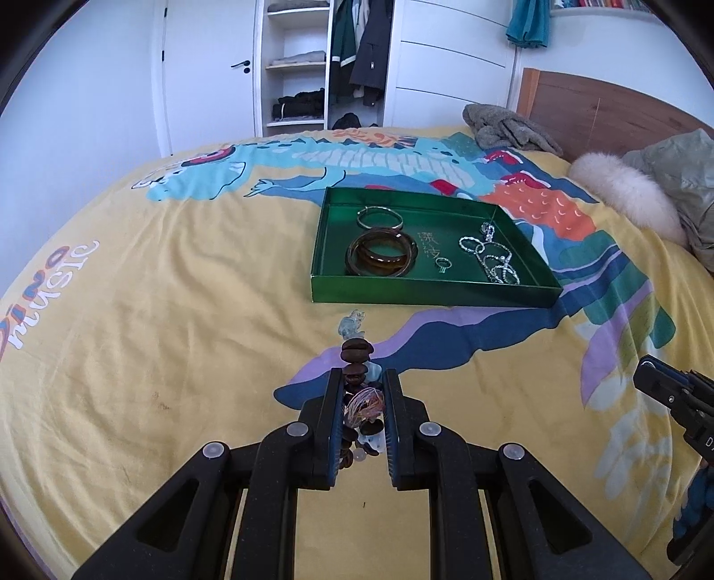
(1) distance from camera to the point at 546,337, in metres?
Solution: Roughly 0.261 metres from the viewpoint.
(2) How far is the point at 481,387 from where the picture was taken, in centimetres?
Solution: About 21.8 centimetres from the camera.
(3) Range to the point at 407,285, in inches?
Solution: It's roughly 10.3 inches from the lens.
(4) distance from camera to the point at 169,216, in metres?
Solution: Roughly 0.387 metres from the viewpoint.
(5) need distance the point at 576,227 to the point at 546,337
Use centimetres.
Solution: Looks like 28.8 centimetres.
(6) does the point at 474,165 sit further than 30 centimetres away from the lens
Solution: Yes.
